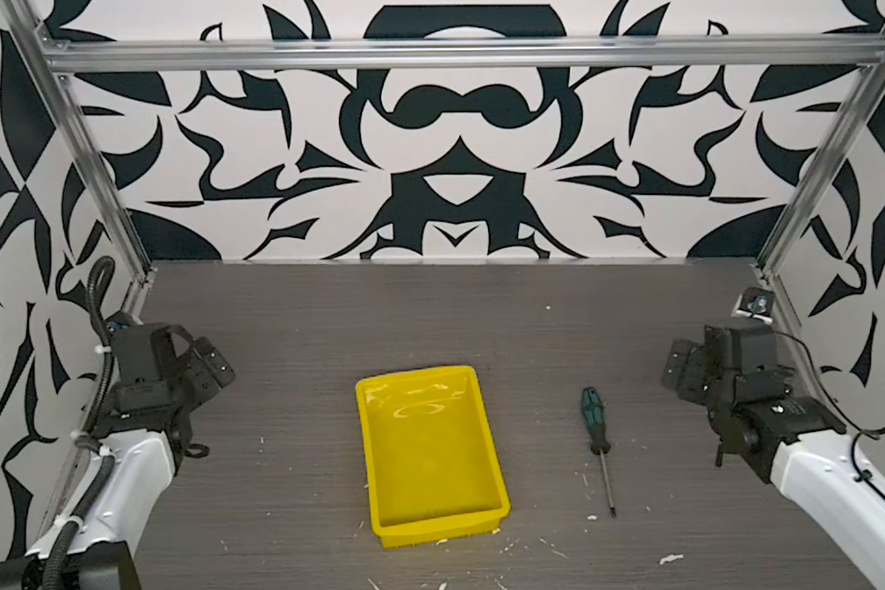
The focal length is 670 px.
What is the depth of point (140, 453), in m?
0.58
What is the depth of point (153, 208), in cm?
118.5
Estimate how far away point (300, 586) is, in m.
0.87
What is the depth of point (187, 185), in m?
1.16
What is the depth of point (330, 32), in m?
0.95
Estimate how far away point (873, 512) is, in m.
0.50
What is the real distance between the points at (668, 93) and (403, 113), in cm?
41.3
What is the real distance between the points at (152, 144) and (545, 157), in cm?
64.7
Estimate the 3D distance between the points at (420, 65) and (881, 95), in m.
0.69
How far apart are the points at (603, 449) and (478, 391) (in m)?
0.20
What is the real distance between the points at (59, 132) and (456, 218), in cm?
65.2
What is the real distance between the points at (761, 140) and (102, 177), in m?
1.09
